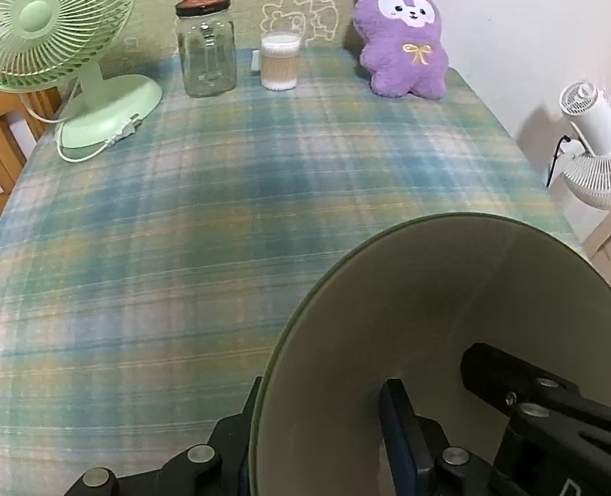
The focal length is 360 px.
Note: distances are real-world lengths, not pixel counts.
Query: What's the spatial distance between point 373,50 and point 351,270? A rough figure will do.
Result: 49 cm
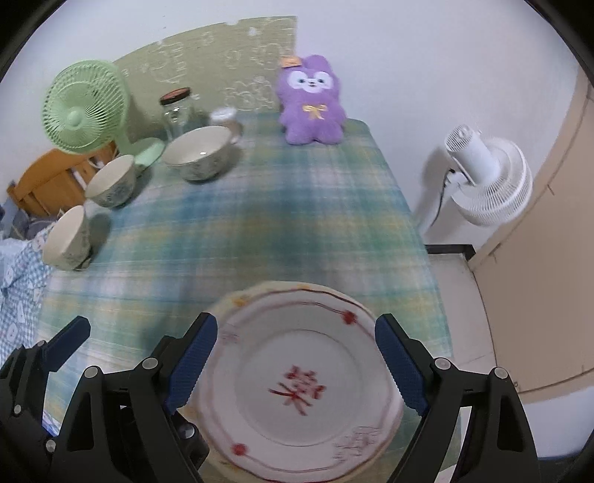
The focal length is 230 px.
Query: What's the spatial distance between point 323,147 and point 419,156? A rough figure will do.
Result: 41 cm
